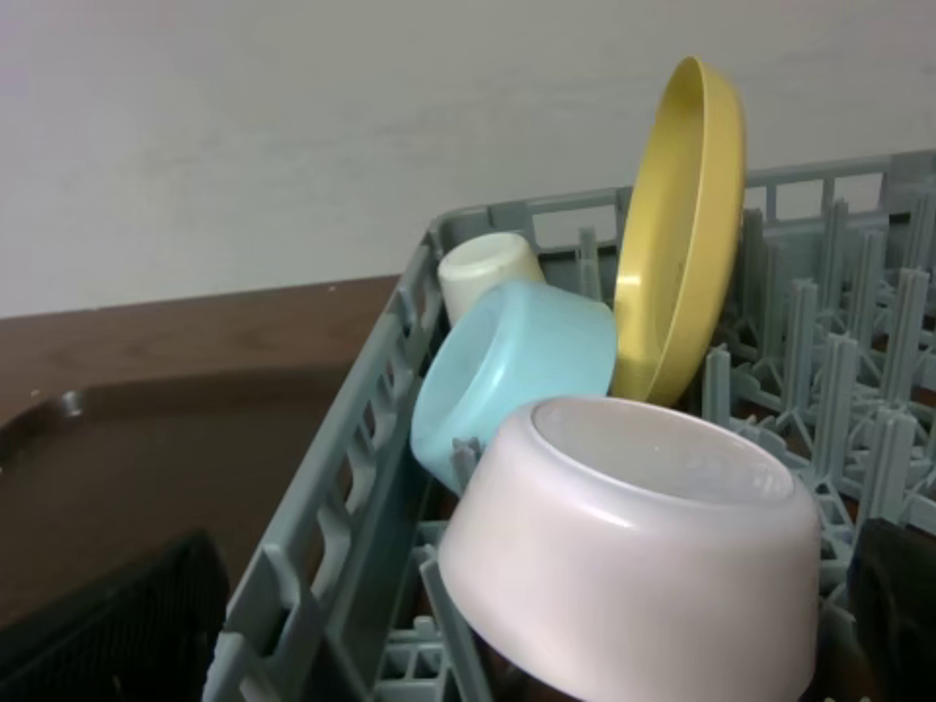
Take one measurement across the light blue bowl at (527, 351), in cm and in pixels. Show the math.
True span ≈ 10.7 cm
Opposite edges: (411, 432), (603, 305)
Apparent span = √((603 - 411)² + (432 - 305)²) = 230 px
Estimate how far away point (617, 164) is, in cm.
57.3
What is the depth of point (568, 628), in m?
0.15
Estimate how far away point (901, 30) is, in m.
0.50
